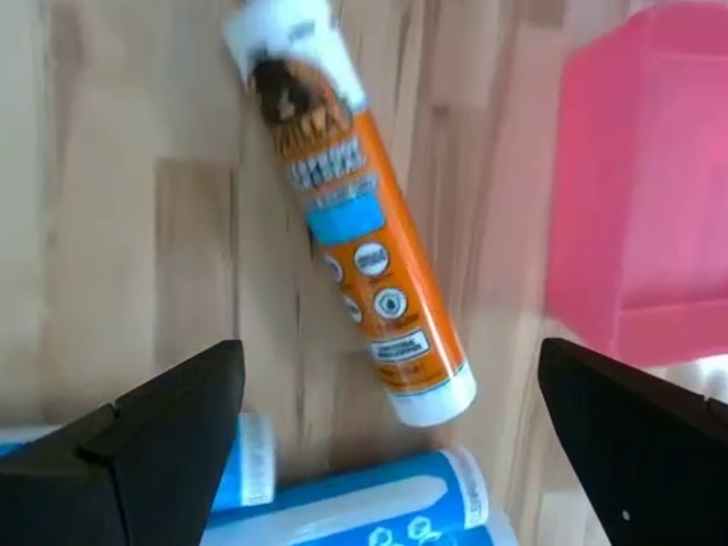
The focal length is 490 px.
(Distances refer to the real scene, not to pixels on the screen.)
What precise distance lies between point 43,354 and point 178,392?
0.674 ft

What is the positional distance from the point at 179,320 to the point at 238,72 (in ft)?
0.426

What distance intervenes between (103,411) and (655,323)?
35.3 cm

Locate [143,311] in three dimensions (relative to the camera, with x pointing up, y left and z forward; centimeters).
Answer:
(-2.0, 11.3, 24.6)

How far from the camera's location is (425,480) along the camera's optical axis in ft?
0.885

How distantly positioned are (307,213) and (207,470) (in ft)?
0.524

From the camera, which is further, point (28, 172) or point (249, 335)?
point (249, 335)

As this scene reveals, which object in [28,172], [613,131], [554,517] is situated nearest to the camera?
[28,172]

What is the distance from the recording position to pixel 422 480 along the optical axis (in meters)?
0.270

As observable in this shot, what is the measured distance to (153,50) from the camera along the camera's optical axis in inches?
8.83

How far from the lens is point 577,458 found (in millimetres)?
93

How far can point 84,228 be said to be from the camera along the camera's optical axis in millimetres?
229

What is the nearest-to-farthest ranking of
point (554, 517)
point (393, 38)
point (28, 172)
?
point (28, 172) → point (393, 38) → point (554, 517)

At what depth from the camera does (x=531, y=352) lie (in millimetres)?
335

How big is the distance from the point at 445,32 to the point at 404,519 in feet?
0.868

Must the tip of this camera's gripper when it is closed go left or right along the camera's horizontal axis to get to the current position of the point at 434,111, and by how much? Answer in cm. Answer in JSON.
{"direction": "right", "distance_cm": 3.2}

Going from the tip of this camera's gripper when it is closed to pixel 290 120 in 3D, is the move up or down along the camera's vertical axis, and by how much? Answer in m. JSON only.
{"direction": "up", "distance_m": 0.085}

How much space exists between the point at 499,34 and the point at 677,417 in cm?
26.5

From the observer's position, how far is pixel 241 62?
0.712 feet

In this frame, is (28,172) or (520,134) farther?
(520,134)

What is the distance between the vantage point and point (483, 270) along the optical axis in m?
0.309

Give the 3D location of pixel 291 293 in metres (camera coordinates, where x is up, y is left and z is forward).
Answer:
(-0.011, 0.040, 0.270)

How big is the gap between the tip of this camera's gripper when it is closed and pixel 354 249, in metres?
0.123

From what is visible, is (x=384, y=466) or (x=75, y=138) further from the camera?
(x=384, y=466)

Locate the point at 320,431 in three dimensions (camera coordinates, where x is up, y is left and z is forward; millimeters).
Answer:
(-96, 26, 294)

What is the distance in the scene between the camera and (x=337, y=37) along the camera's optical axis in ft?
0.703

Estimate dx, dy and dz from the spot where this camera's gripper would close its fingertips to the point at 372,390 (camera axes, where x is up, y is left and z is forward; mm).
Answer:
(-54, 3, 191)
